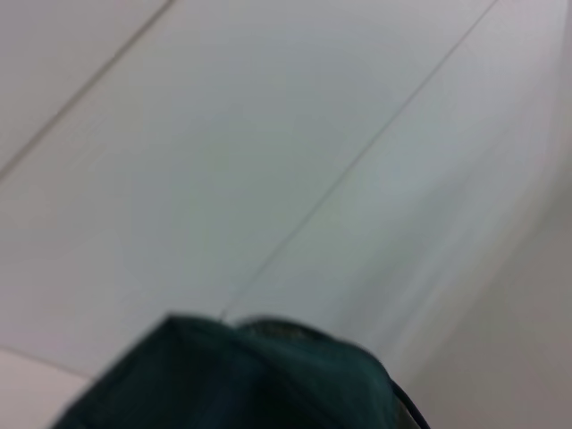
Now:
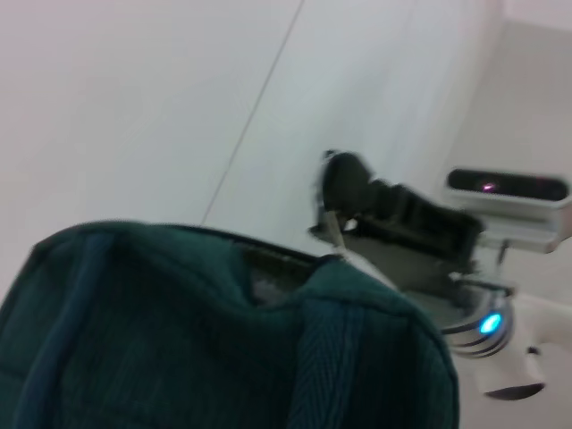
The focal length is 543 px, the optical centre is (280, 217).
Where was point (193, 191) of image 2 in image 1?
[247, 252]
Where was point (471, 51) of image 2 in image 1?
[540, 189]
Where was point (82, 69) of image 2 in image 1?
[192, 113]
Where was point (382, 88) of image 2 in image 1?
[449, 202]
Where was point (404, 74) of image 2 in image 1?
[472, 194]
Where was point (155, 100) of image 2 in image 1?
[244, 158]
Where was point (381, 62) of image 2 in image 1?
[455, 176]
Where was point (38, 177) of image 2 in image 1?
[117, 201]
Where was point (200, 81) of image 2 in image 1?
[289, 152]
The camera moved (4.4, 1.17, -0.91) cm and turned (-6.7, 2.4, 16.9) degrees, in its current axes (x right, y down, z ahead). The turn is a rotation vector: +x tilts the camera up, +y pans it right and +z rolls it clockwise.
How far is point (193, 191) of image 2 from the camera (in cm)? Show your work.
In image 1: (247, 252)
Lens distortion: small
Corrected for the turn = (247, 252) rotated by (6.7, -2.4, -16.9) degrees = (227, 201)
Shift in x = 227 - 193 = 34 px
Pixels from centre = 227 - 280 = -53 px
Depth = (focal length × move right - pixels from centre × move ahead) / shift = (543 × 4.4 - (-53) × (-0.91)) / 34 = (2389.2 - 48.23) / 34 = 2340.97 / 34 = 68.9 cm
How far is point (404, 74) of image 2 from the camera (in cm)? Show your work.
In image 1: (472, 194)
Lens distortion: small
Corrected for the turn = (472, 194) rotated by (6.7, -2.4, -16.9) degrees = (426, 79)
Shift in x = 426 - 404 = 22 px
Pixels from centre = 426 - 280 = 146 px
Depth = (focal length × move right - pixels from centre × move ahead) / shift = (543 × 4.4 - 146 × (-0.91)) / 22 = (2389.2 - (-132.86)) / 22 = 2522.06 / 22 = 114.6 cm
